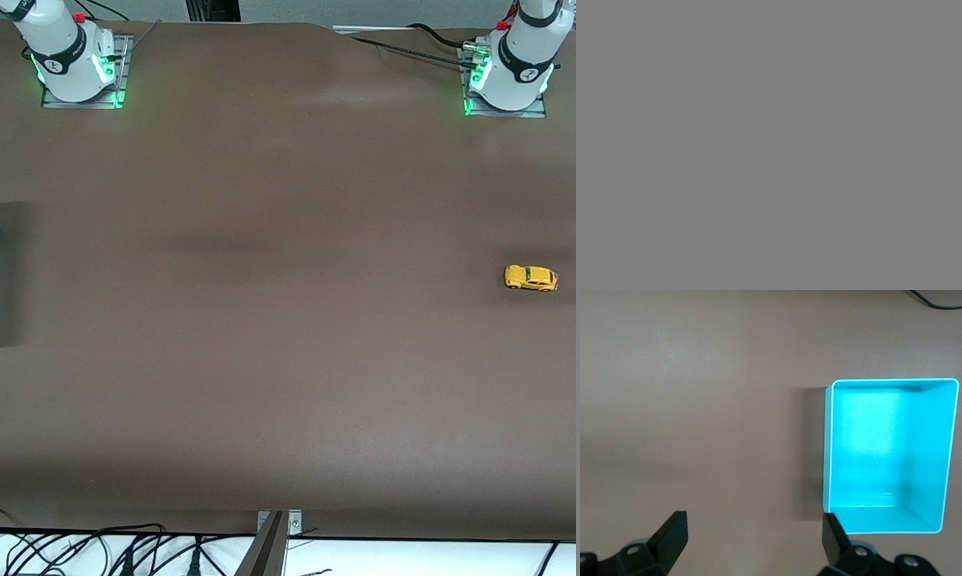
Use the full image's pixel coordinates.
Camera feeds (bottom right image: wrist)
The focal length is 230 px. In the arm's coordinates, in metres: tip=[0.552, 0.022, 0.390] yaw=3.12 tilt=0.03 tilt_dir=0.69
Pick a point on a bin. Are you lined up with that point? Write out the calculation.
Bin: at (827, 451)
Where the gripper would land: (770, 436)
Offset right in the picture ≈ 0.126 m
Offset up in the picture ≈ -0.025 m
Picture right, in the arm's axes = (cos(yaw), sin(yaw)) = (cos(3.12), sin(3.12)) = (-1.000, 0.022)
Picture up, in the arm's axes = (-sin(yaw), cos(yaw)) = (-0.022, -1.000)
Move = offset right · picture right + offset up · picture up = 0.126 · (-1.000, 0.022) + (-0.025) · (-0.022, -1.000) = (-0.125, 0.028) m
Goal = tip + move = (0.552, 0.022) + (-0.125, 0.028) = (0.427, 0.050) m
Distance to move = √((-0.125)² + 0.028²) = 0.128 m
Lined up (within 0.02 m)? 0.128 ≥ 0.02, so no
